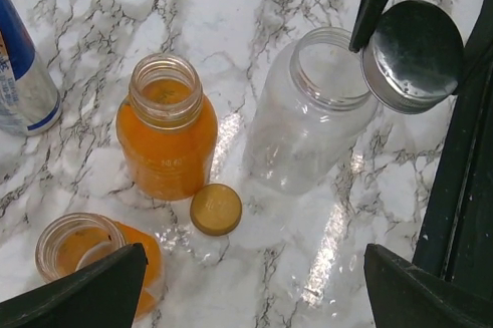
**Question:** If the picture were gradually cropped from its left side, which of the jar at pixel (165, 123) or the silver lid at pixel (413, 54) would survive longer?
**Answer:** The silver lid

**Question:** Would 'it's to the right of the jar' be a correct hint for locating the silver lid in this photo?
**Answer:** Yes

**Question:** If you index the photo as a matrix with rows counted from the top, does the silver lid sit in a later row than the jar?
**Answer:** No

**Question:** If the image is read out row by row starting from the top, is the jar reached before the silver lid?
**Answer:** No

